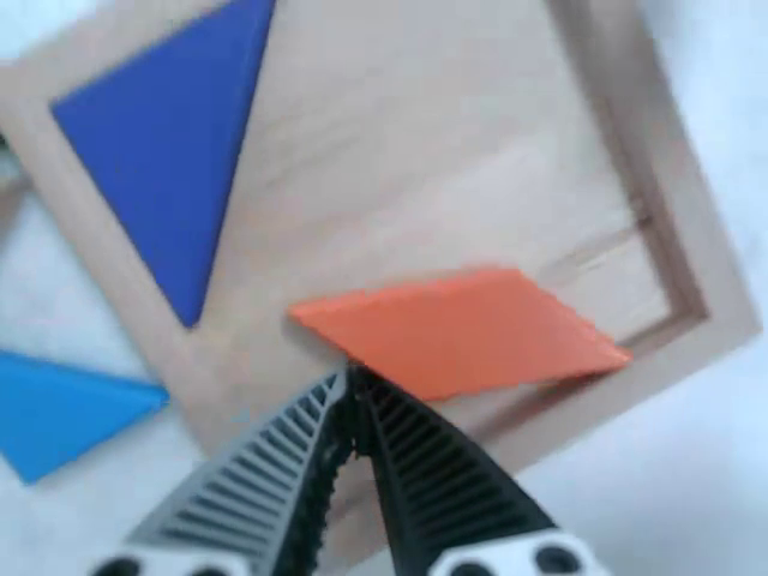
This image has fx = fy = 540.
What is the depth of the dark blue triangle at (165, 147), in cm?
10.2
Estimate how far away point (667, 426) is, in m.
0.13
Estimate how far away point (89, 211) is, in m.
0.11
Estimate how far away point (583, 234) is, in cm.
11.9
